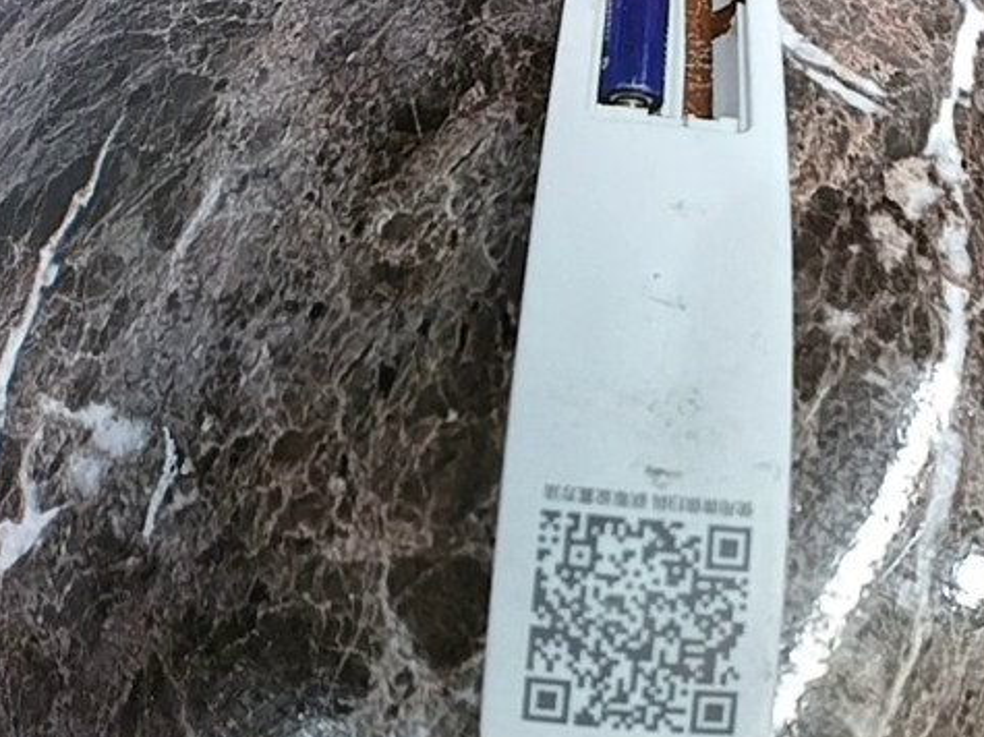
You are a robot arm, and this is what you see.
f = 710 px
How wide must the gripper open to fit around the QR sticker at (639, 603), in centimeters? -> Looks like 2.5 centimeters.
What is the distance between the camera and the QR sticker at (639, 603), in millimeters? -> It's roughly 81 millimeters from the lens.
